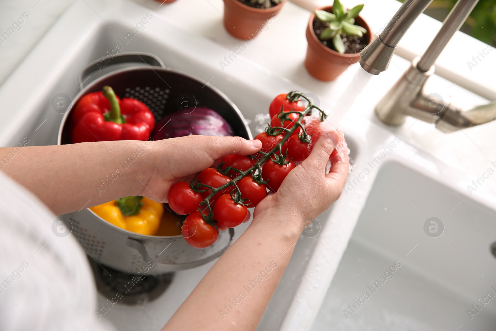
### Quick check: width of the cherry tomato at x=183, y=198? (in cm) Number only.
3

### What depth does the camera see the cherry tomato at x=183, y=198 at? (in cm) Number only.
42

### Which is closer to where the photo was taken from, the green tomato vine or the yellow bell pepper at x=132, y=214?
green tomato vine

